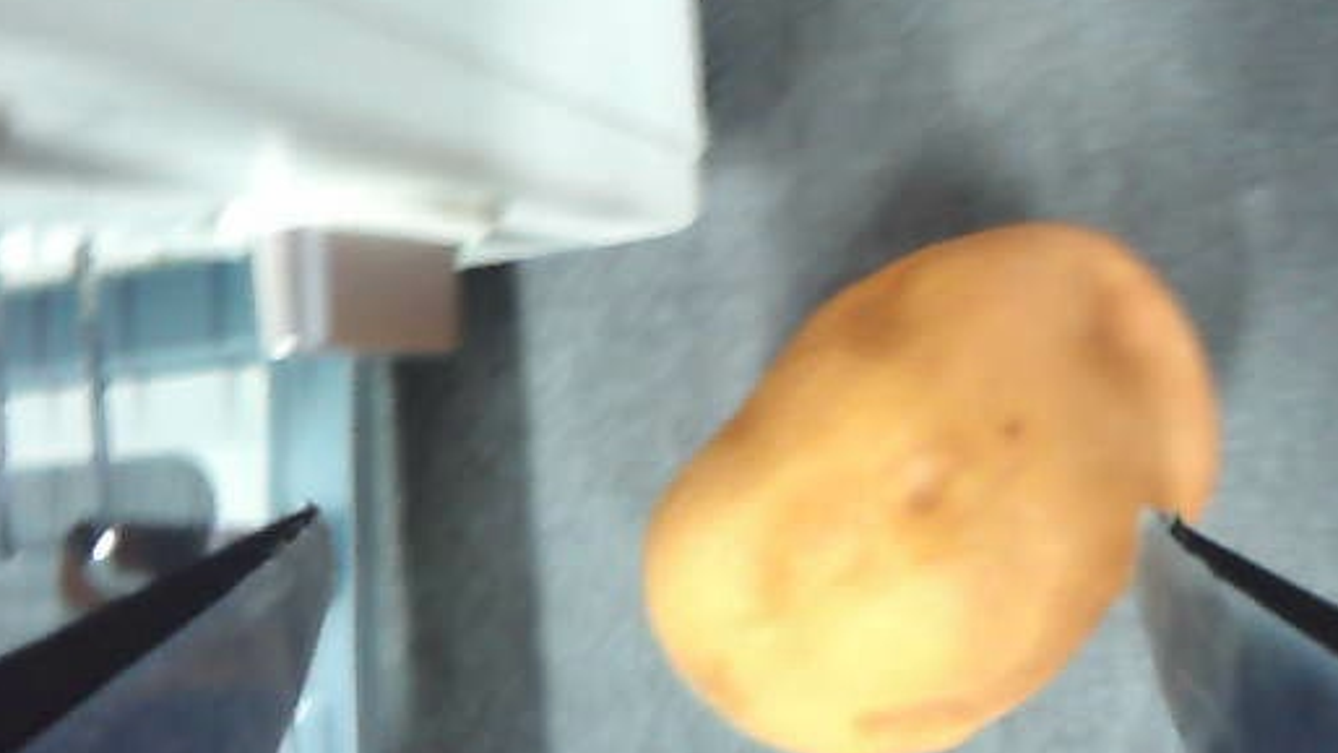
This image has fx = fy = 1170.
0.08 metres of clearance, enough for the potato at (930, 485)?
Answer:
yes
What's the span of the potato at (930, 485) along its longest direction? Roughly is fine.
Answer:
The estimated length of the potato at (930, 485) is 0.09 metres.
